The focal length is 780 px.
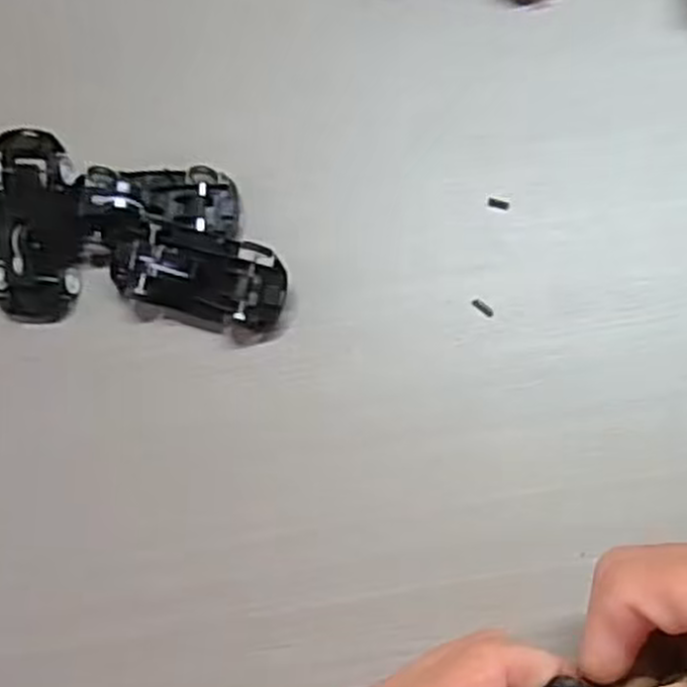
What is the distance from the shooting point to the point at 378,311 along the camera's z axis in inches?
11.56

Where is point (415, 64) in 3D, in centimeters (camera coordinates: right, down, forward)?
(3.1, -10.5, 32.5)

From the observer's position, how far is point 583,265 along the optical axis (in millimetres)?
282

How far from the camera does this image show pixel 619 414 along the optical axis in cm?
26.0

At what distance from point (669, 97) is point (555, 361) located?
0.366 feet

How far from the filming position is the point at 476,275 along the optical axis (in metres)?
0.29

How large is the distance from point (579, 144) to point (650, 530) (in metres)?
0.15

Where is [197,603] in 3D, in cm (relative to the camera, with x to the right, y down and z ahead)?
(-5.0, 9.3, 27.5)

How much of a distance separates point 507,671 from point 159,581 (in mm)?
138

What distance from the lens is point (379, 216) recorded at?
0.31 m

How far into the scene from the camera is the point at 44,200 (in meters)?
0.32

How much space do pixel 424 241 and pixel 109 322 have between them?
0.12 m

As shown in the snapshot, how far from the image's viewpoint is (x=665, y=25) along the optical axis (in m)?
0.31

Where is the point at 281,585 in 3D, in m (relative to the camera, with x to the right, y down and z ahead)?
(-0.021, 0.085, 0.269)

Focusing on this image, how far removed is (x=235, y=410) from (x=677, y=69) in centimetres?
20.9

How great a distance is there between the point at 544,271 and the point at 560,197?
29 millimetres

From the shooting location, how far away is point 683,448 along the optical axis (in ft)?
0.82

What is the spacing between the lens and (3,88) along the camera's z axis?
107.6 cm
